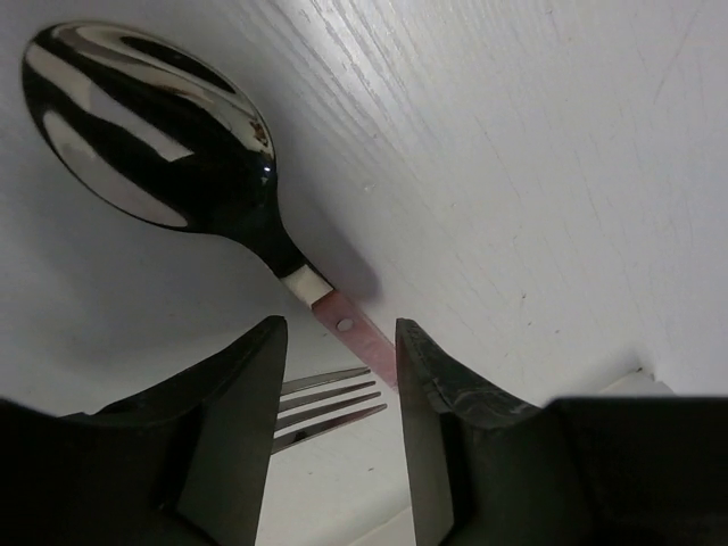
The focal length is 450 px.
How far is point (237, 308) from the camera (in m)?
0.149
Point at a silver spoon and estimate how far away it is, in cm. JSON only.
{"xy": [148, 124], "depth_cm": 10.0}
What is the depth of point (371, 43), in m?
0.113
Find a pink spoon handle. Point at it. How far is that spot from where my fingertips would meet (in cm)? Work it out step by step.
Where the fingertips would meet: pixel (339, 327), depth ≈ 14.9 cm
Pink spoon handle: pixel (334, 312), depth ≈ 15.4 cm
Forward = object depth - fingertip depth = 15.4 - 14.9 = 0.5 cm
Right of the fingertips ≈ -0.2 cm
Down from the fingertips ≈ -0.5 cm
Straight-line distance = √(forward² + right² + down²) = √(0.5² + (-0.2)² + (-0.5)²) = 0.7 cm
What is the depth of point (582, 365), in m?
0.233
